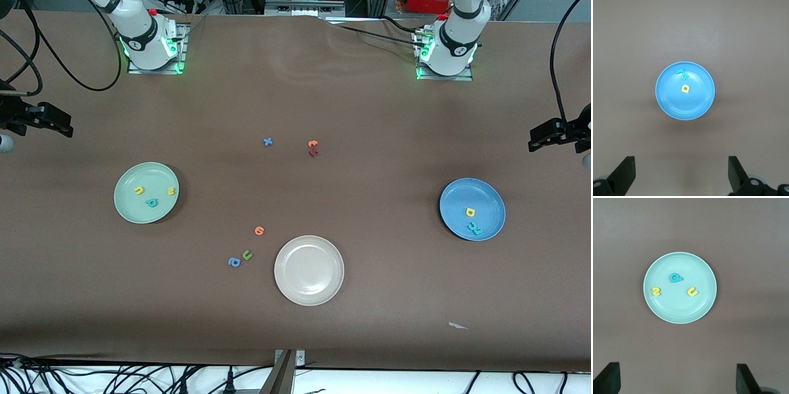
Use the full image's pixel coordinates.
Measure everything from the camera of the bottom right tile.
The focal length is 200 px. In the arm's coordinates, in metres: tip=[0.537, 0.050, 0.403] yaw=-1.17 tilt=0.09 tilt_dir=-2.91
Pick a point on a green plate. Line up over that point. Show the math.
Green plate: at (679, 311)
Going straight down, the gripper lands at: (689, 288)
Error right in the picture ~ -0.030 m
Error up in the picture ~ -0.068 m
Picture right, in the arm's axes = (cos(yaw), sin(yaw)) = (cos(-1.17), sin(-1.17)) = (0.390, -0.921)
Picture up, in the arm's axes = (-sin(yaw), cos(yaw)) = (0.921, 0.390)
Move = error right * picture right + error up * picture up = -0.030 * (0.390, -0.921) + (-0.068) * (0.921, 0.390) = (-0.074, 0.001) m
Goal = tip + move = (0.537, 0.050) + (-0.074, 0.001) = (0.463, 0.051) m
Distance to move = sqrt((-0.074)**2 + 0.001**2) = 0.074 m
Lined up before the move (within 0.02 m)? 0.074 >= 0.02, so no
